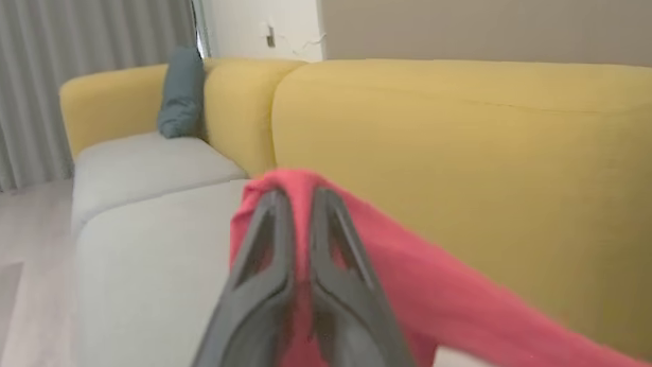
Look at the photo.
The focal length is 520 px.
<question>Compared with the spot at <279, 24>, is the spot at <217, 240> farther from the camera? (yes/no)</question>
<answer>no</answer>
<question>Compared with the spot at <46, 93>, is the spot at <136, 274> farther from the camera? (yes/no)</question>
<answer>no</answer>
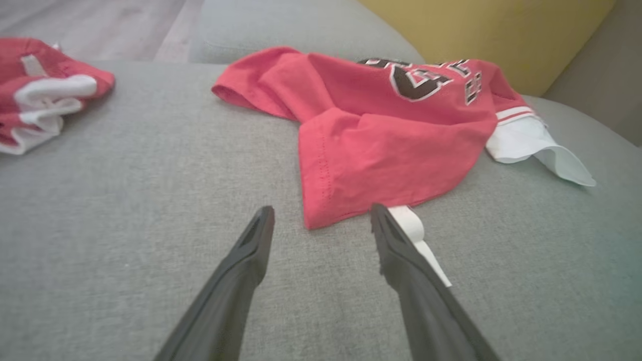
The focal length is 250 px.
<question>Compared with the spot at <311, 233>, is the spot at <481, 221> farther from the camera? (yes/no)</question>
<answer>yes</answer>
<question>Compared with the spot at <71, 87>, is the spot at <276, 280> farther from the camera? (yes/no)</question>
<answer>no</answer>
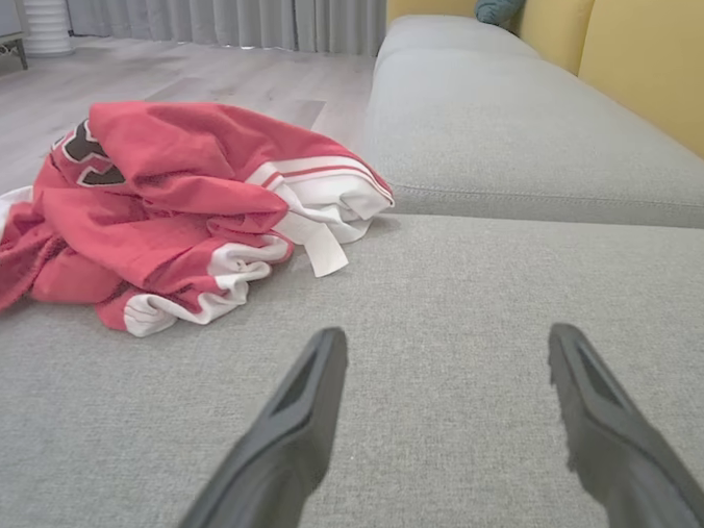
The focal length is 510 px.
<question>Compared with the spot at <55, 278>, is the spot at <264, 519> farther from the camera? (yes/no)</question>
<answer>no</answer>
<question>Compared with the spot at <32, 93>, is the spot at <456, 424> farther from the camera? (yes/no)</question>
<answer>no</answer>
